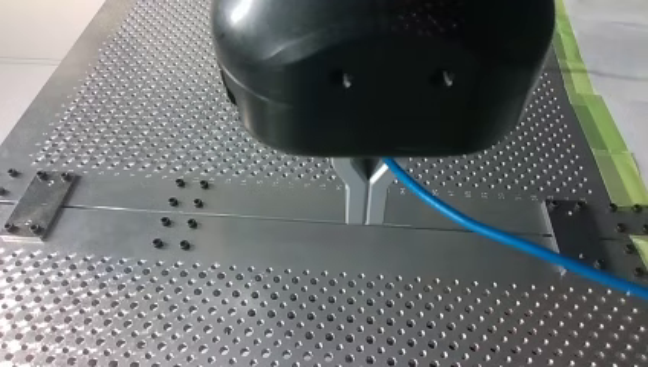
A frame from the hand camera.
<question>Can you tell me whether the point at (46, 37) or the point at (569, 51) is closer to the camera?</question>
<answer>point at (569, 51)</answer>
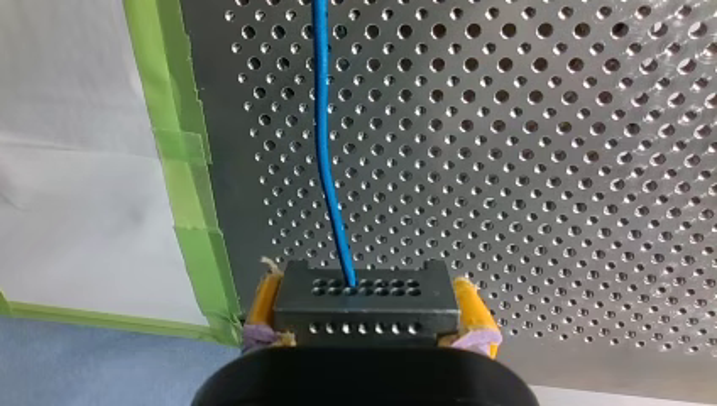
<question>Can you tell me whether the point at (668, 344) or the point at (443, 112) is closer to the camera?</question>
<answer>point at (443, 112)</answer>
